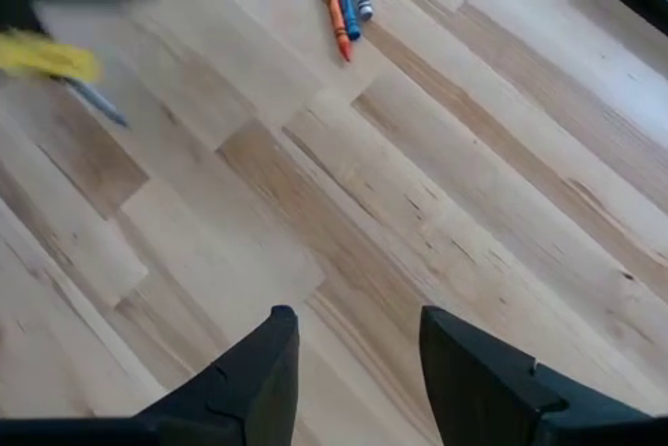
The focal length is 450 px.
[request] Turn this picture through a half turn: is the grey-blue crayon at <89, 94> then on the right or left of it?
[reply] right
[request] Were the grey-blue crayon at <89, 94> exchanged with an item placed at the very middle of the picture, in which direction, left or right, would the grey-blue crayon at <89, 94> be carried?
[reply] right
